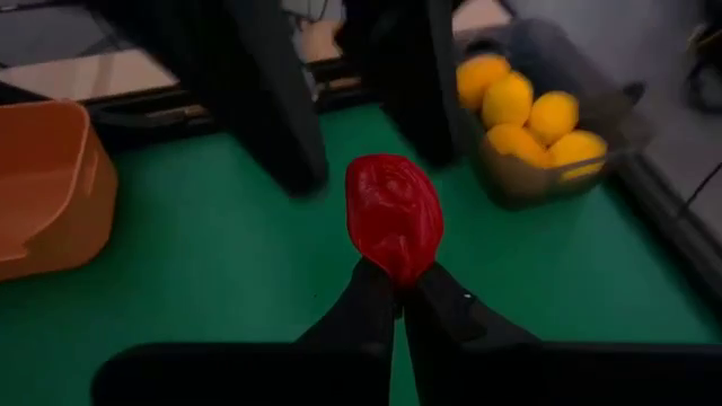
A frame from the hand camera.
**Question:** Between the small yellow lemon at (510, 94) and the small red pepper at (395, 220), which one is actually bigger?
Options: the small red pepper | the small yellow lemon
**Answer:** the small yellow lemon

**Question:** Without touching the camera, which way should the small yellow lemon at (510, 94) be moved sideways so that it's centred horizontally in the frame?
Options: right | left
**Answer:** left

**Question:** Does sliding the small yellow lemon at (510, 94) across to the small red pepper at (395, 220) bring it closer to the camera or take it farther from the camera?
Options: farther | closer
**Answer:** closer

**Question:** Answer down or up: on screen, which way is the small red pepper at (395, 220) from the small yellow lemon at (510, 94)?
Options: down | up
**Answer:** down

